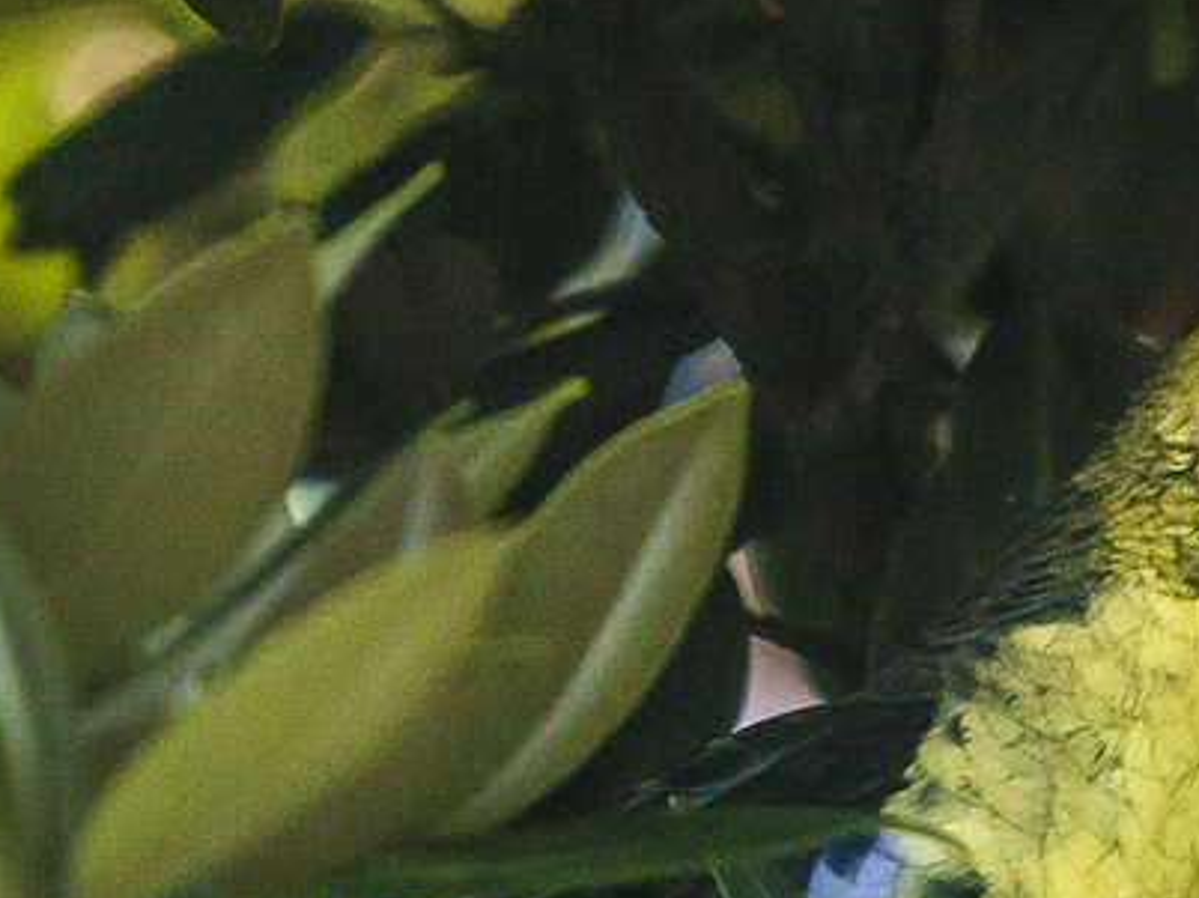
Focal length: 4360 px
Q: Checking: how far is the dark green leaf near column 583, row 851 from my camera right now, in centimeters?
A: 44.1 cm
